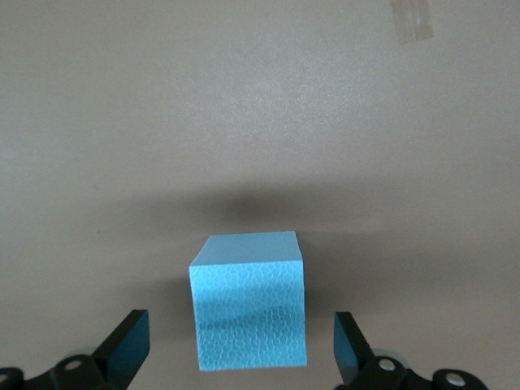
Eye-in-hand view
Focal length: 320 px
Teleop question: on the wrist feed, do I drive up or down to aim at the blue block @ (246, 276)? Up
